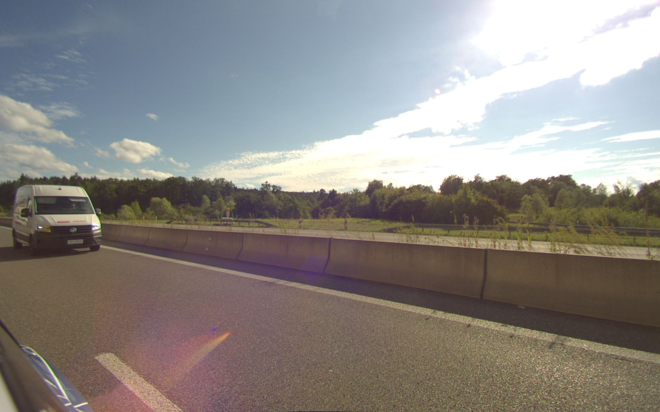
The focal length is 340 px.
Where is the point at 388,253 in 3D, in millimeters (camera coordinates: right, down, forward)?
(1302, 979, 7066)

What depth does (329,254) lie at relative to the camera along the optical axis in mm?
8101

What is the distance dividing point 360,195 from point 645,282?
65.4 metres

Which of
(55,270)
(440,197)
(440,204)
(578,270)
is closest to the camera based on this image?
(578,270)

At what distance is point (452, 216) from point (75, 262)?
37.8m

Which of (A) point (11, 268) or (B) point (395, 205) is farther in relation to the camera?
(B) point (395, 205)

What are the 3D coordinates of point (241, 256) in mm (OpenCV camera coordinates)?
(-2452, 1475, 10124)

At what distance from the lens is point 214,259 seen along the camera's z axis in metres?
10.7

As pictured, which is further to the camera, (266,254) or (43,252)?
(43,252)

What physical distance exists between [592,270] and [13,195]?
20.4 meters

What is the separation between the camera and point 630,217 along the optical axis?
41.0 meters

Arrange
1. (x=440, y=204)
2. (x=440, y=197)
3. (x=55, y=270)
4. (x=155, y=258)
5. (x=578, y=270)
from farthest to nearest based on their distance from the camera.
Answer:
(x=440, y=197) > (x=440, y=204) > (x=155, y=258) > (x=55, y=270) > (x=578, y=270)

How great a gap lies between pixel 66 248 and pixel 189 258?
293 inches

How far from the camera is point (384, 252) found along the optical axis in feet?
23.3

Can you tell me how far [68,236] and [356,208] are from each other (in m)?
58.4

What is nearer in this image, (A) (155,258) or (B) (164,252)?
(A) (155,258)

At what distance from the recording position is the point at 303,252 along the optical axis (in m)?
8.65

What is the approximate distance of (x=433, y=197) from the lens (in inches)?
1901

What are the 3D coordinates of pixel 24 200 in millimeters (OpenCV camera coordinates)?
(-11658, -154, 13308)

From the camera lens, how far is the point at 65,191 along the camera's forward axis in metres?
14.8

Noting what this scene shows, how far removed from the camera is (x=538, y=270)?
5238 millimetres

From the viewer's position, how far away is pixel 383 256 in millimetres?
7091

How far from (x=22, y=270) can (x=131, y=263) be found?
2550 mm
